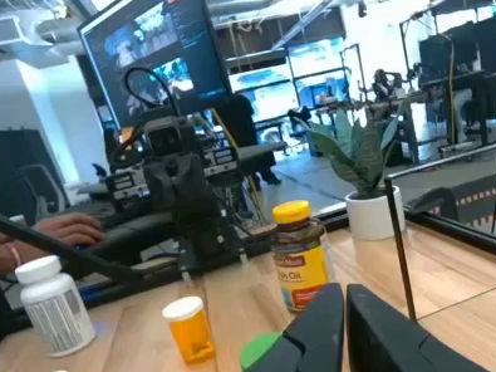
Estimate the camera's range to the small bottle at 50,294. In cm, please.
Depth: 52.9 centimeters.
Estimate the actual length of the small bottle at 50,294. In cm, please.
It comes to about 13.7 centimeters.
